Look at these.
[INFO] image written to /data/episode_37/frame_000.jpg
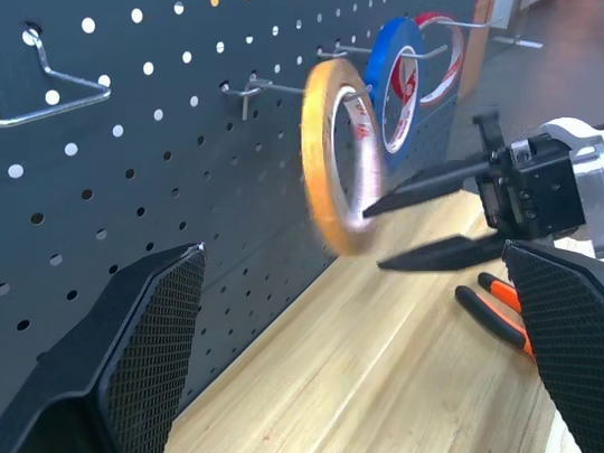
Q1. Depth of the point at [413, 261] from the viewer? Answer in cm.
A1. 25.4

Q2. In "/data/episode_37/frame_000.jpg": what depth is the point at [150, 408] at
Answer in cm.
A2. 7.2

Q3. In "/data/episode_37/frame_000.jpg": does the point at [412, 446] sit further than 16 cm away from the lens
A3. yes

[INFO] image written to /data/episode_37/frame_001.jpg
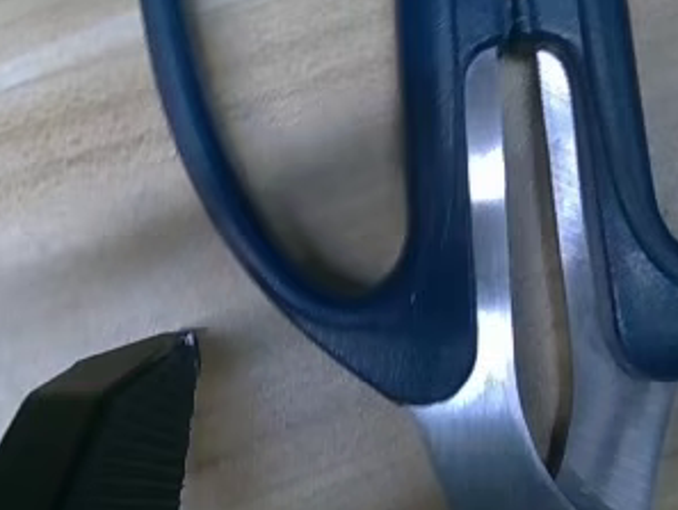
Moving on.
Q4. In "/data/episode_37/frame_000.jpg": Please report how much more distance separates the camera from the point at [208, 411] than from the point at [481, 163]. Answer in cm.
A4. 7.9

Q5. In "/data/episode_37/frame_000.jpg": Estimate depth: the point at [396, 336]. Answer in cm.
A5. 37.6

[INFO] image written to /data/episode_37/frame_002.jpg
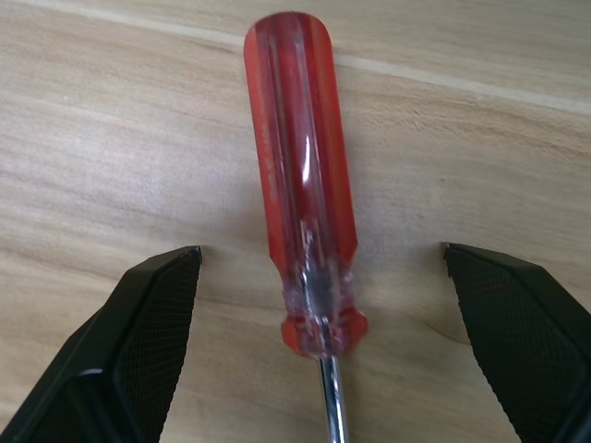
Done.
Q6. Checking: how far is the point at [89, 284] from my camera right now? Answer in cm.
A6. 10.9

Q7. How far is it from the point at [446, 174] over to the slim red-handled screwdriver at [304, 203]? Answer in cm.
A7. 4.6

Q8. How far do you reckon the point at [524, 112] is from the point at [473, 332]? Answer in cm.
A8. 6.6

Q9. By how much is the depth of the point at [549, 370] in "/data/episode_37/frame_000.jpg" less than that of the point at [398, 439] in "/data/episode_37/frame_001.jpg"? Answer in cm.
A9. 2.0

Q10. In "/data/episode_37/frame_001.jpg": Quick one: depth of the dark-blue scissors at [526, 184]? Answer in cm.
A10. 10.0

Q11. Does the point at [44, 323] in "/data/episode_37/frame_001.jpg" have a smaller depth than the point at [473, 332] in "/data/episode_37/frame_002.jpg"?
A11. no

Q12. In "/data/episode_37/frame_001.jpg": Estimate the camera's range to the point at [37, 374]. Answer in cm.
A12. 10.9

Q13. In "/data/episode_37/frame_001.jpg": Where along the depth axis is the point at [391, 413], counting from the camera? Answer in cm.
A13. 10.5

